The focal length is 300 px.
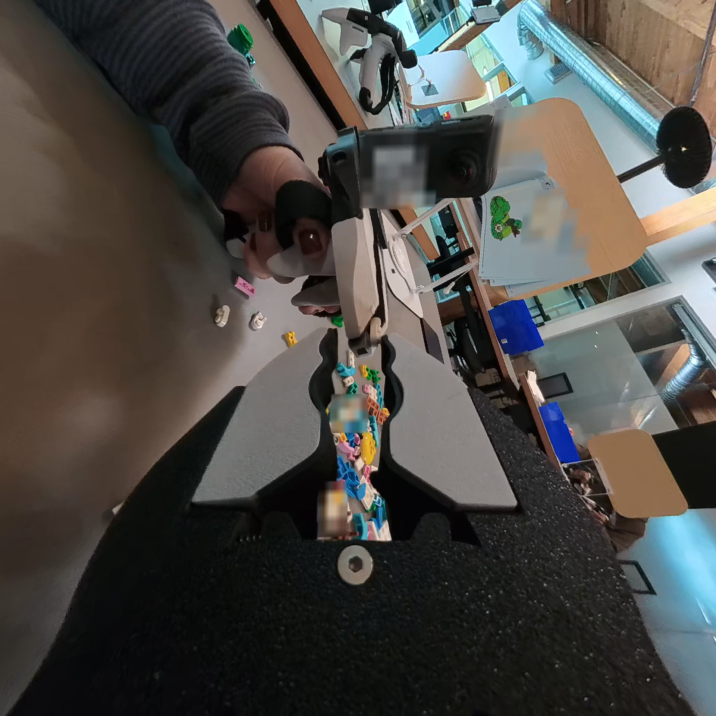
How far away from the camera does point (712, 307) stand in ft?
9.660

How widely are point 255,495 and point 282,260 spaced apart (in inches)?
5.10

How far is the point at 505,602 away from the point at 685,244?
15.956 feet

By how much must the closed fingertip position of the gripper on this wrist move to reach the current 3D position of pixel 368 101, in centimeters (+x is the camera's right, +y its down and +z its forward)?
(2.0, -49.2, 44.6)

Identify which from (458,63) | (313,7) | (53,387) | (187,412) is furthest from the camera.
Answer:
(458,63)

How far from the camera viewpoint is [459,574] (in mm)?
48

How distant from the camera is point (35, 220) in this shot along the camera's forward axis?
13.5cm

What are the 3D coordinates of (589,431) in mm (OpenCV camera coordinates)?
(2517, 803, 3273)

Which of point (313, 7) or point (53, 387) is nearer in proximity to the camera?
point (53, 387)

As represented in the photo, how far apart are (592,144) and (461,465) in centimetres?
68.4

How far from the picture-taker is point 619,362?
3342 millimetres

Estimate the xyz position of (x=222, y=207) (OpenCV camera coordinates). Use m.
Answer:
(-0.096, -0.107, 0.213)

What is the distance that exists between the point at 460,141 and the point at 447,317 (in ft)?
10.050

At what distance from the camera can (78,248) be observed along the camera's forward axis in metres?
0.145

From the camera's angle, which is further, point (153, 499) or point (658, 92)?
point (658, 92)

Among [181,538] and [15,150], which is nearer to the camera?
[181,538]

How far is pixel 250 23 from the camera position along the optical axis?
1.298ft

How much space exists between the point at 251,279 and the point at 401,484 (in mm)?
216

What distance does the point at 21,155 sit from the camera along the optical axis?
138 millimetres

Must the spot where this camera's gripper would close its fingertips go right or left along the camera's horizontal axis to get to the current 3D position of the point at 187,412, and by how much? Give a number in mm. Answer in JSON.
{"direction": "left", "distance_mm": 93}

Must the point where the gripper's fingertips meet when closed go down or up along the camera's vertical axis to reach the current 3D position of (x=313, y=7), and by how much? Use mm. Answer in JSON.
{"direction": "up", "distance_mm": 601}

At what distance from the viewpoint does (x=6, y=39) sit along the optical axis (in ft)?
0.485

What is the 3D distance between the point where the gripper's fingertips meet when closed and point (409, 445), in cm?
7.6

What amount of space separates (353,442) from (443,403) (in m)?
0.201

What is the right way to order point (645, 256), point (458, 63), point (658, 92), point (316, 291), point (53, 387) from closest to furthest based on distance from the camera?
point (53, 387) < point (316, 291) < point (458, 63) < point (645, 256) < point (658, 92)

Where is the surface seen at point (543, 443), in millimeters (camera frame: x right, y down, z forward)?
(938, 433, 1518)

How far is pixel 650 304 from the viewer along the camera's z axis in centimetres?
323.4
